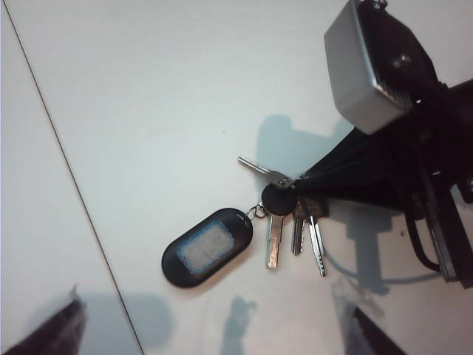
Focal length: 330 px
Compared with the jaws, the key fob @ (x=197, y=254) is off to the left.
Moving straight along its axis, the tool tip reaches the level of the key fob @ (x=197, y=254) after 11 centimeters.
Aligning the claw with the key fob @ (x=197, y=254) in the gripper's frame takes 2 centimeters left and 7 centimeters down.
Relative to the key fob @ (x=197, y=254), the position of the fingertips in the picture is lower.
